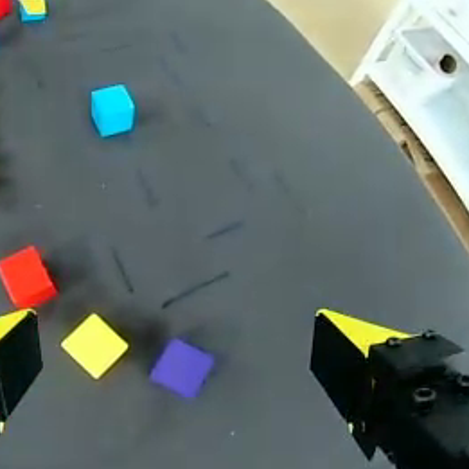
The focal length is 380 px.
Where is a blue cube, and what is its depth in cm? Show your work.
Position in the image: (112, 105)
Edge pixels: (107, 89), (118, 132)
Size in the image = √((118 − 107)² + (132 − 89)²) = 44 px
Actual size ≈ 3.9 cm
Depth = focal length × actual size / size in the image = 380 × 3.9 / 44 = 33.7 cm
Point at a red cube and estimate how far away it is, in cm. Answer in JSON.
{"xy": [24, 275], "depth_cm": 22.6}
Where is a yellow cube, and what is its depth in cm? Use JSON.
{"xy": [92, 344], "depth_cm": 21.2}
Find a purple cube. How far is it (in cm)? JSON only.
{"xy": [184, 365], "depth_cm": 21.5}
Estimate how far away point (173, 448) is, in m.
0.210
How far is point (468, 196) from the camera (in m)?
1.205
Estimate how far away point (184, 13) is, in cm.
45.4
